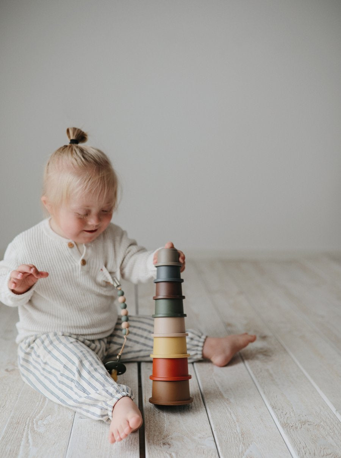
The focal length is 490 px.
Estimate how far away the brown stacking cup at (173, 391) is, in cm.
99.0
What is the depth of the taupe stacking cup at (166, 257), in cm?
105.9
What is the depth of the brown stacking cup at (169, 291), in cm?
103.7
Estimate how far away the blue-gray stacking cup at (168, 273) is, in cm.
105.0
